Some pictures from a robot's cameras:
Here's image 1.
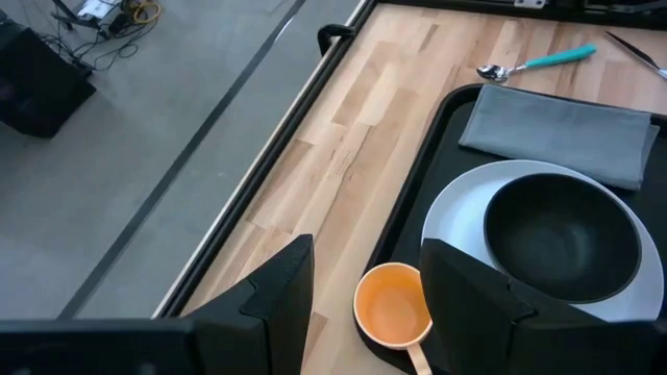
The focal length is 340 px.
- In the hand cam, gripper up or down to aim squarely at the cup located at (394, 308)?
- Down in the wrist-cam view.
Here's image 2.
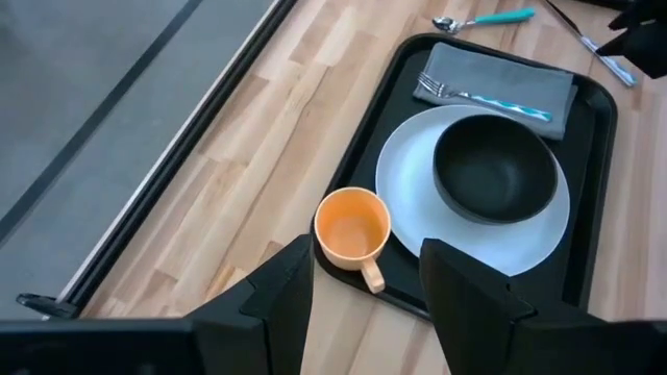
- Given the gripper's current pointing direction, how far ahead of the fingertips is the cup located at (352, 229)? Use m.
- About 0.312 m.
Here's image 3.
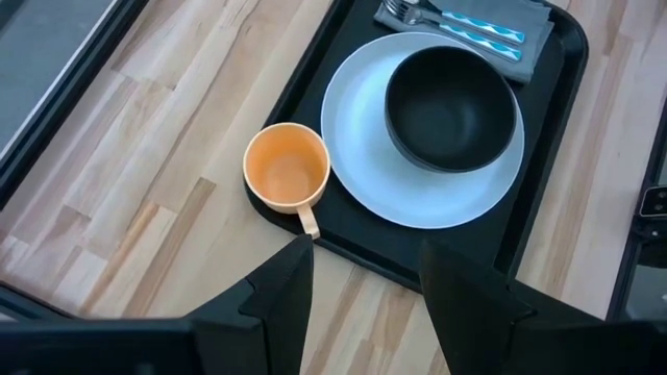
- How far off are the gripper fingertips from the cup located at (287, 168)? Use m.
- Around 0.309 m to the cup located at (287, 168).
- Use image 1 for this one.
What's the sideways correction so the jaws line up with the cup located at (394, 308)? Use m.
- Approximately 0.061 m right.
